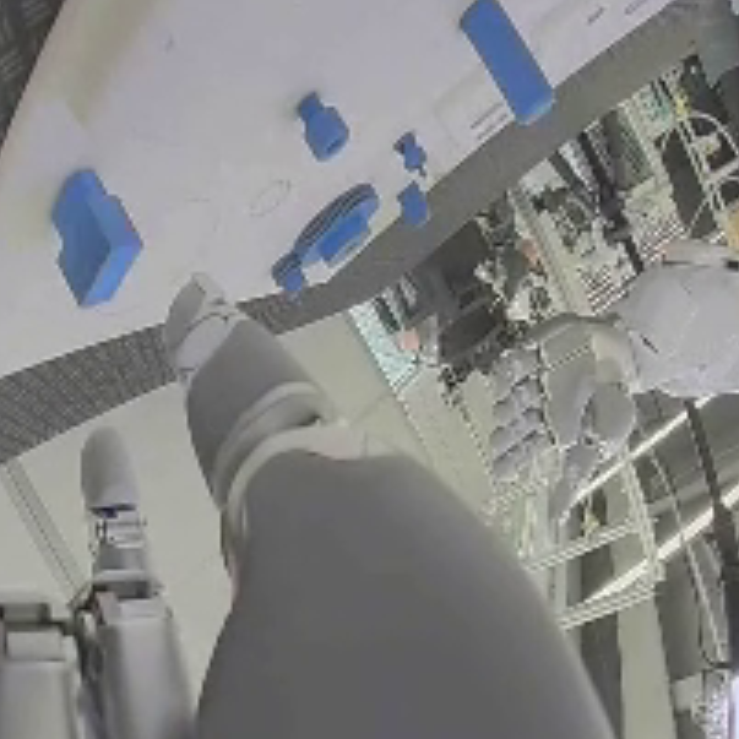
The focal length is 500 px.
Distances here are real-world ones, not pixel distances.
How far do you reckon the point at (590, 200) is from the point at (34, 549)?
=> approximately 109.5 cm
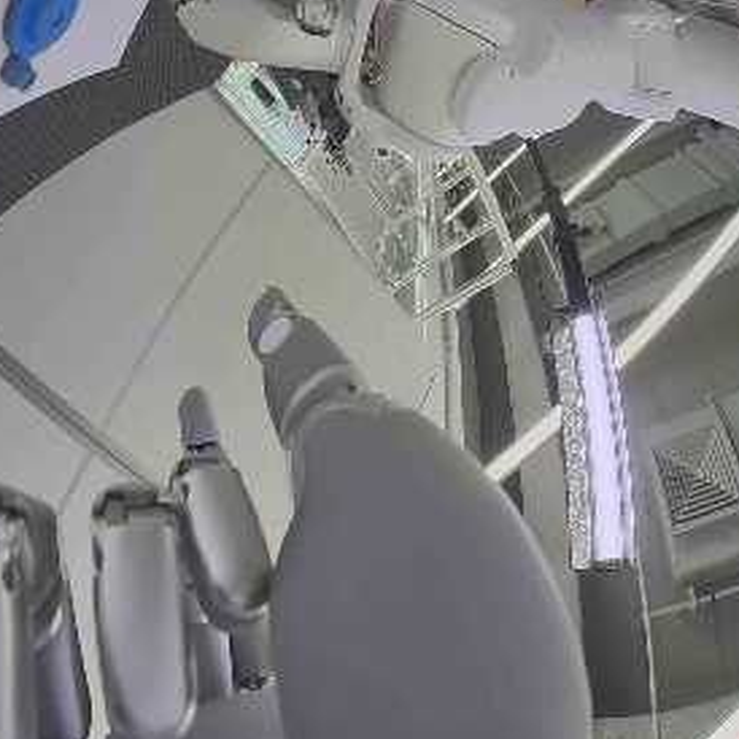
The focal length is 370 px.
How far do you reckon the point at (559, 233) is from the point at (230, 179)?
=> approximately 94.7 cm
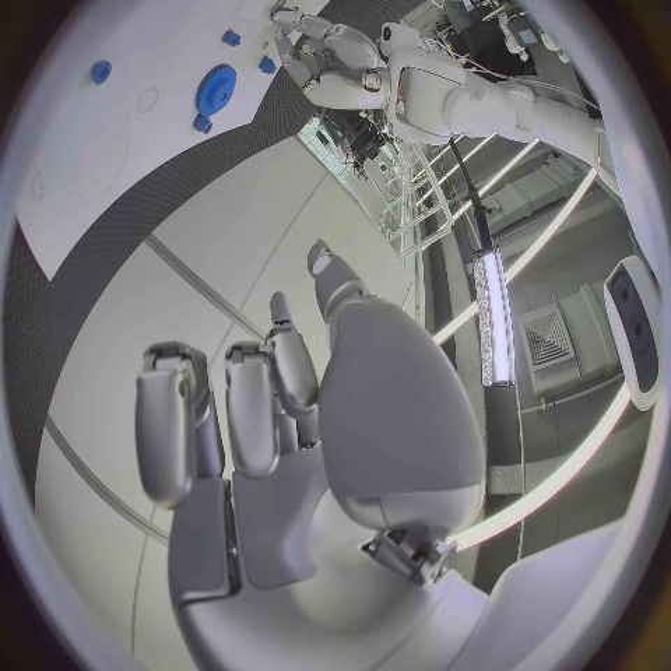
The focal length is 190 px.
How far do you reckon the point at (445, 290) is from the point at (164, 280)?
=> approximately 308.2 cm
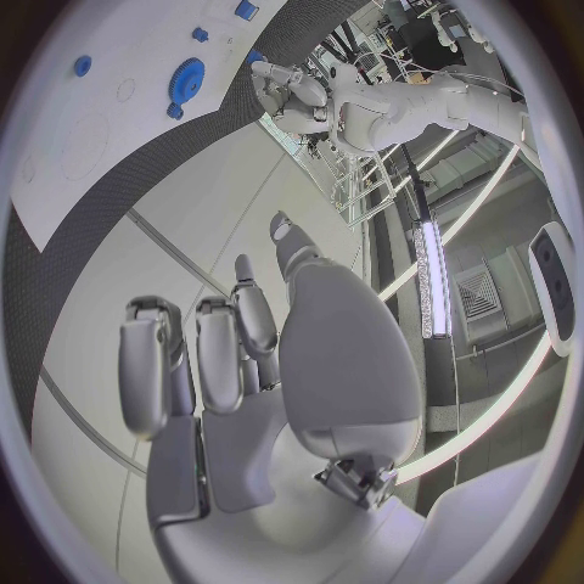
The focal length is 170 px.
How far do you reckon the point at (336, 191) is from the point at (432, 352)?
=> approximately 263.7 cm
